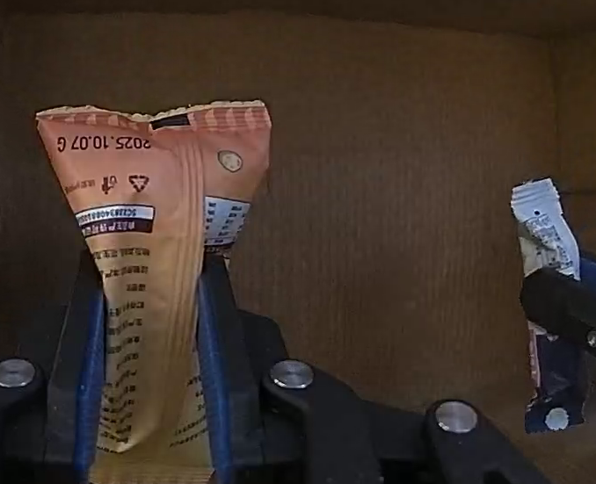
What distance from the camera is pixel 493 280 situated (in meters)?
0.25

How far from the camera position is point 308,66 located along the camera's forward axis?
210mm

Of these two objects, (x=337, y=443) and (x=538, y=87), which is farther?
(x=538, y=87)

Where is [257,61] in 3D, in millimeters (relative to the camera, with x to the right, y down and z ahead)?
(-15, -70, 203)

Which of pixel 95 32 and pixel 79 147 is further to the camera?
pixel 95 32

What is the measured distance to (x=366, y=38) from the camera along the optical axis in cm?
21.8

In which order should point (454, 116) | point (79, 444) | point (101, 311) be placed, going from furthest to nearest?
point (454, 116) > point (101, 311) > point (79, 444)

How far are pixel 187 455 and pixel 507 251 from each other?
7.58 inches

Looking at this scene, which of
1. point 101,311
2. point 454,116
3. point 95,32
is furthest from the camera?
point 454,116

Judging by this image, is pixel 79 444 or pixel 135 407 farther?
pixel 135 407

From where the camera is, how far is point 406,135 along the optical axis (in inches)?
8.98

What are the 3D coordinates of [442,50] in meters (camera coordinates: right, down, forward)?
(0.070, -0.082, 0.232)

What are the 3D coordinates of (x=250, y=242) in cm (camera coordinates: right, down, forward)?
(-1.8, 0.0, 20.8)

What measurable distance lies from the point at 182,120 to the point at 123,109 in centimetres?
8.3

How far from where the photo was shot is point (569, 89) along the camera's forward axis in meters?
0.25

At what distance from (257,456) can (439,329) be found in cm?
18.3

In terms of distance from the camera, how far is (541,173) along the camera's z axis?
26.0 centimetres

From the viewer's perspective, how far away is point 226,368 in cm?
8.4

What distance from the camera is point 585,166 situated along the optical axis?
9.74 inches

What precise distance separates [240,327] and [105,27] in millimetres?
142

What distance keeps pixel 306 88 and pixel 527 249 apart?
0.350 ft

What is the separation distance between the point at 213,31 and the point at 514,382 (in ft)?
0.72

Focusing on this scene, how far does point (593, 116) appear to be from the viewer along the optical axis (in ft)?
0.78
